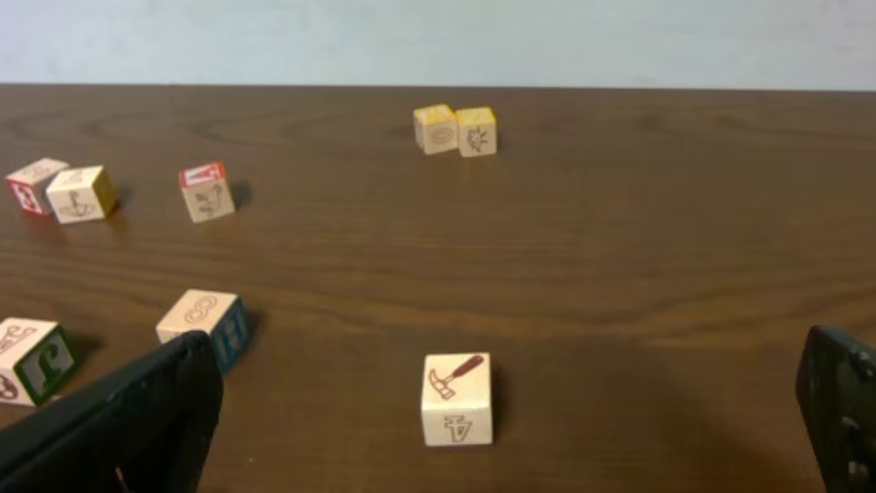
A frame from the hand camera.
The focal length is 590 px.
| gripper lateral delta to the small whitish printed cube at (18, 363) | 8.9 in left |
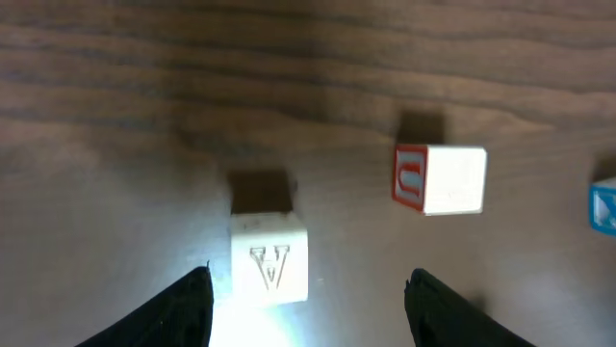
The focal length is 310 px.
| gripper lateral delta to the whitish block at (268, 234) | 0.6 in left |
